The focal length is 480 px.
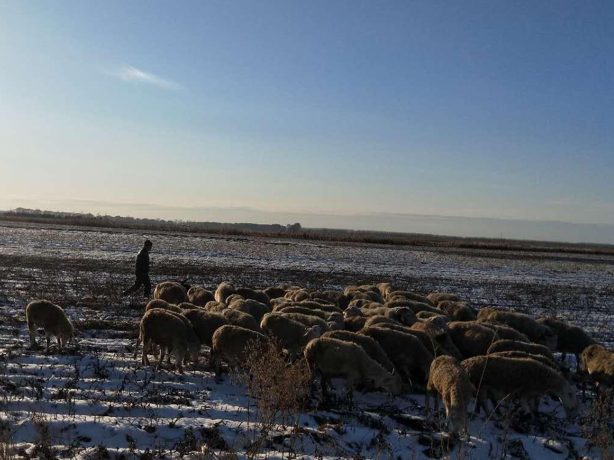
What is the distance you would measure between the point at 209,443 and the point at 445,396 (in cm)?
359

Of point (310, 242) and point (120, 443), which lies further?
point (310, 242)

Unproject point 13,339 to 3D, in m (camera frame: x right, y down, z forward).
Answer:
(-6.27, 2.34, 9.63)

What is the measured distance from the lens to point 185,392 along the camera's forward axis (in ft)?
24.5

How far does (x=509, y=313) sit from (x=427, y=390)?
238 inches

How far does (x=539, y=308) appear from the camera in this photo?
19347mm

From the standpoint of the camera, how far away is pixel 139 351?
974cm

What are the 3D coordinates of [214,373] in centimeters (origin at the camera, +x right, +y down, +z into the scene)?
(-178, 274, 889)

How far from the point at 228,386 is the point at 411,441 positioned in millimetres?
3322

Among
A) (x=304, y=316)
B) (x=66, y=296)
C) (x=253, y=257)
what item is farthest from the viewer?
(x=253, y=257)

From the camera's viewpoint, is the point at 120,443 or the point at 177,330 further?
the point at 177,330

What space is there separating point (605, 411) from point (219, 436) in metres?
5.15

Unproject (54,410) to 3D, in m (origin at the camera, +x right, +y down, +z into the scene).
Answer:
(-3.40, 2.44, 6.09)

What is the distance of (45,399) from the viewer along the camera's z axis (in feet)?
21.2

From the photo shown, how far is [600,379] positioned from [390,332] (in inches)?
149

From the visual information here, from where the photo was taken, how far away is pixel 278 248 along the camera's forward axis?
4589cm

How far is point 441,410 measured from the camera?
7.87 m

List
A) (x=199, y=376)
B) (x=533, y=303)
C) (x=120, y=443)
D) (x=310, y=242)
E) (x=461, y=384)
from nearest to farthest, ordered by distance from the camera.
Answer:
1. (x=120, y=443)
2. (x=461, y=384)
3. (x=199, y=376)
4. (x=533, y=303)
5. (x=310, y=242)

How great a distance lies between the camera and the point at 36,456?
468 cm

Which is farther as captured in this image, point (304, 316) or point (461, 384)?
point (304, 316)

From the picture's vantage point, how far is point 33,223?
6417 centimetres

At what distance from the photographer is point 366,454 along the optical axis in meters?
5.83

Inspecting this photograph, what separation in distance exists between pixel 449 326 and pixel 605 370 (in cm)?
306
